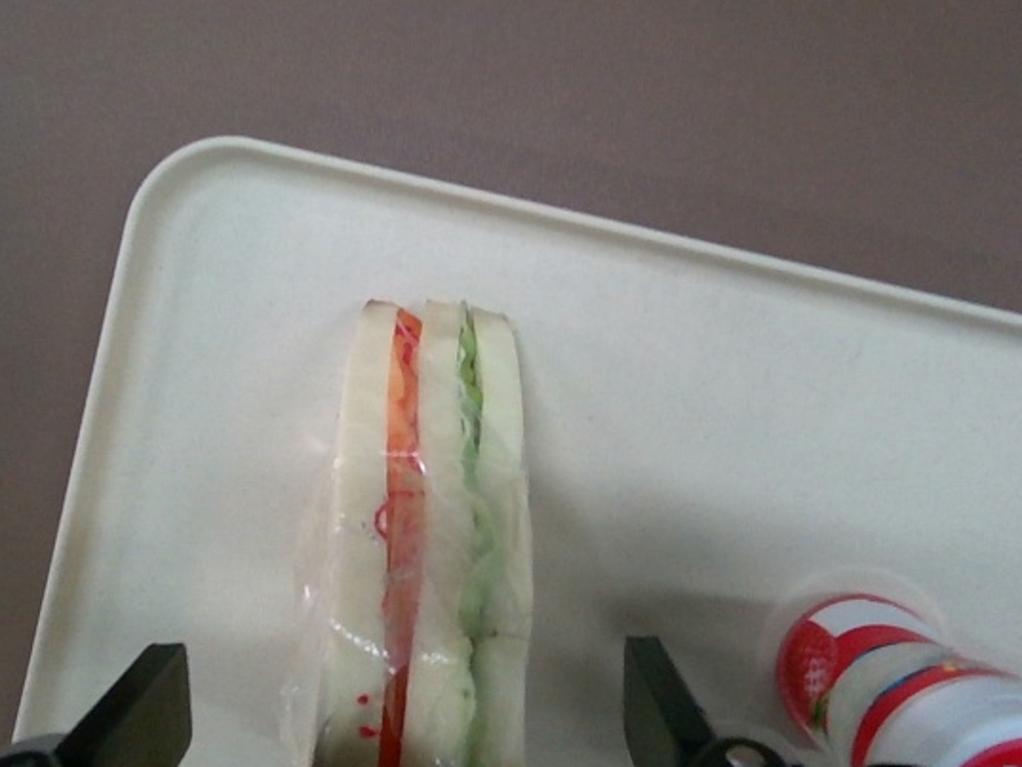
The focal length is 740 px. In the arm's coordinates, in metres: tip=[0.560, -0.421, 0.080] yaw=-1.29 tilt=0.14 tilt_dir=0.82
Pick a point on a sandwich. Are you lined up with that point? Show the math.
Sandwich: at (423, 562)
Where the gripper would land: (402, 616)
Error right in the image ≈ 0.005 m
Error up in the image ≈ 0.012 m
Image right, in the arm's axes = (cos(yaw), sin(yaw)) = (cos(-1.29), sin(-1.29)) = (0.277, -0.961)
Image up, in the arm's axes = (-sin(yaw), cos(yaw)) = (0.961, 0.277)
Move = error right × image right + error up × image up = 0.005 × (0.277, -0.961) + 0.012 × (0.961, 0.277) = (0.013, -0.001) m
New position = tip + move = (0.560, -0.421) + (0.013, -0.001) = (0.573, -0.422) m
Distance to move = √(0.013² + (-0.001)²) = 0.013 m
Lined up (within 0.02 m)? 0.013 < 0.02, so yes
